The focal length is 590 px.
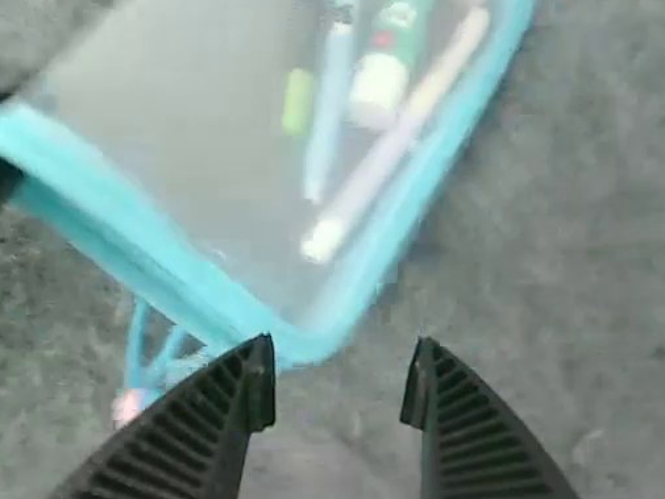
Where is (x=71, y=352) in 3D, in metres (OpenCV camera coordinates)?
(-0.114, 0.045, 0.258)

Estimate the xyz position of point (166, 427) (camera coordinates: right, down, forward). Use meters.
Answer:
(-0.028, 0.030, 0.099)

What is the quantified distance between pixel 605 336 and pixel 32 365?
266 millimetres

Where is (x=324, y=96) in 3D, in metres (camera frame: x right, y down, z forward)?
(-0.003, -0.063, 0.244)

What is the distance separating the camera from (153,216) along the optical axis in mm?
170

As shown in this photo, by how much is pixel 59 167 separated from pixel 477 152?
18.9 centimetres

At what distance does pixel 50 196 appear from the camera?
17.4 cm

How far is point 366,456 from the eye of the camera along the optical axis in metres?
0.276

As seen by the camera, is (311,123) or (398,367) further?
(398,367)

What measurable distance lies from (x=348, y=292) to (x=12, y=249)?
0.491 ft

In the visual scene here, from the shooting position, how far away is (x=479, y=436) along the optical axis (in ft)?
0.322

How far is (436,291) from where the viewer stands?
280 millimetres

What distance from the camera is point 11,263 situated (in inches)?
10.01

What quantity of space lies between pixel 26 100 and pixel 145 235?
49mm

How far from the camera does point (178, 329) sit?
264mm

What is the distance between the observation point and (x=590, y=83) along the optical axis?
11.36 inches

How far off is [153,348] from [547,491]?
0.683 feet

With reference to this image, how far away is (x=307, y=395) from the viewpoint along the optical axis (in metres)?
0.272

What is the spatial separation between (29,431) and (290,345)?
0.469 ft

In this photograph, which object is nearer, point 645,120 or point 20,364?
point 20,364

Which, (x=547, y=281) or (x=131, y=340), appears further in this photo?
(x=547, y=281)
